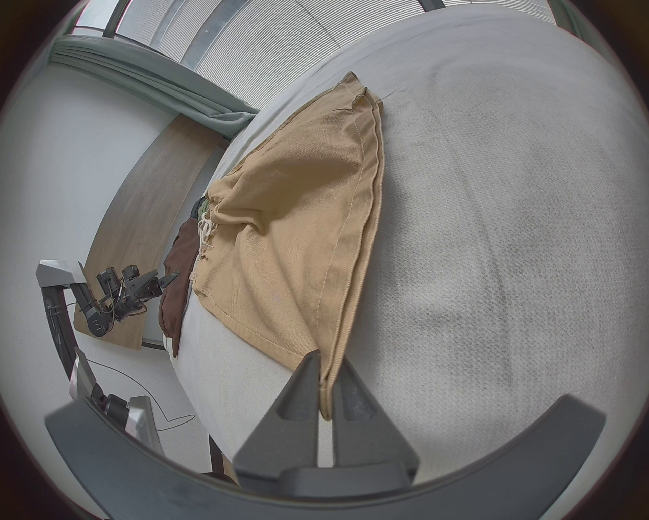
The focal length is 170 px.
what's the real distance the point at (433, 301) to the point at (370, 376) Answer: 5.1cm
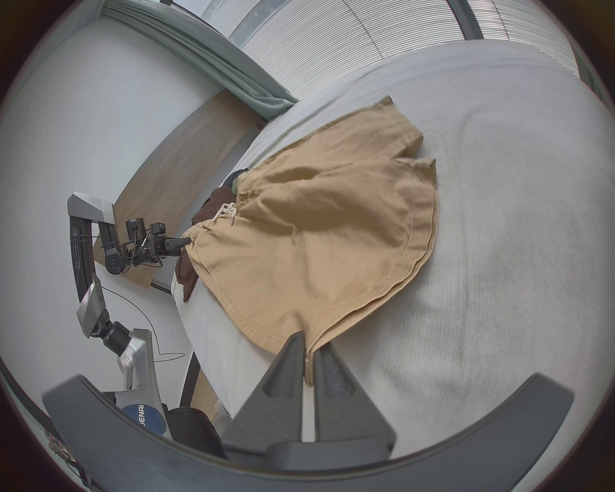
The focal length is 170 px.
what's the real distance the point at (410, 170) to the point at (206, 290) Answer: 46.9cm
